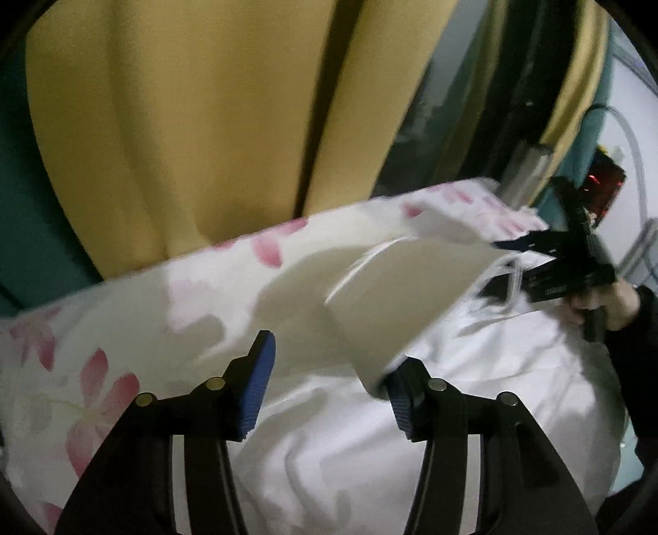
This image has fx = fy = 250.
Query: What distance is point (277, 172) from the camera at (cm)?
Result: 22.0 centimeters or so.
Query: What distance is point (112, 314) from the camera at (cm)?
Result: 15.3 centimeters or so.
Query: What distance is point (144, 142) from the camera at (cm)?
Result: 10.8 centimeters or so.
